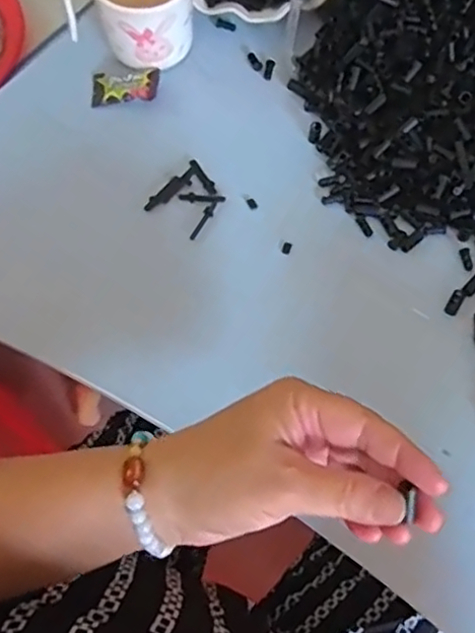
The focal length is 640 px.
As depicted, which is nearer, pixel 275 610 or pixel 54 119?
pixel 54 119

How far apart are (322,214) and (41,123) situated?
230 millimetres

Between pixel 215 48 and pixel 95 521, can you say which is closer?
pixel 95 521

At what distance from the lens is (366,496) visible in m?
0.28

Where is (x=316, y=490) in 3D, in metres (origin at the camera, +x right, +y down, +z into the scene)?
(0.035, 0.076, 0.282)

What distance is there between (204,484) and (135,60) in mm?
360

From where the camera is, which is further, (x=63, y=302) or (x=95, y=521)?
(x=63, y=302)

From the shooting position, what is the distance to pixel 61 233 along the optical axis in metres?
0.47

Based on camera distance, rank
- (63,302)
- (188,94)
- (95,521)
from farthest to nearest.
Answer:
1. (188,94)
2. (63,302)
3. (95,521)

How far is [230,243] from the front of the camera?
47.1cm

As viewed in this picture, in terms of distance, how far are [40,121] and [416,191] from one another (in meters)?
0.30

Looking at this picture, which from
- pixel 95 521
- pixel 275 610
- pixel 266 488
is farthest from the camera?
pixel 275 610

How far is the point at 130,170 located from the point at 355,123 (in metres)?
0.18

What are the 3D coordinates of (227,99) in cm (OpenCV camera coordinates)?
(-0.7, -17.5, 51.4)

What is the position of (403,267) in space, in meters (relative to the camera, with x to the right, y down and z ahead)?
(0.121, -0.036, 0.459)

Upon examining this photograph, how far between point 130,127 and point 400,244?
0.754 feet

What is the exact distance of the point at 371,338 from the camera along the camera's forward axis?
17.51 inches

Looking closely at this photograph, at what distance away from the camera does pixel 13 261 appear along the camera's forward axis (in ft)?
1.55

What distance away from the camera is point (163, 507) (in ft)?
0.96

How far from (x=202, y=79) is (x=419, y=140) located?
0.18 metres

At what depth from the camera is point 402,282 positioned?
0.46 metres

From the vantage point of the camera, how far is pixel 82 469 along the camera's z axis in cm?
31.3

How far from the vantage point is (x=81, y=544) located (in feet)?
1.02
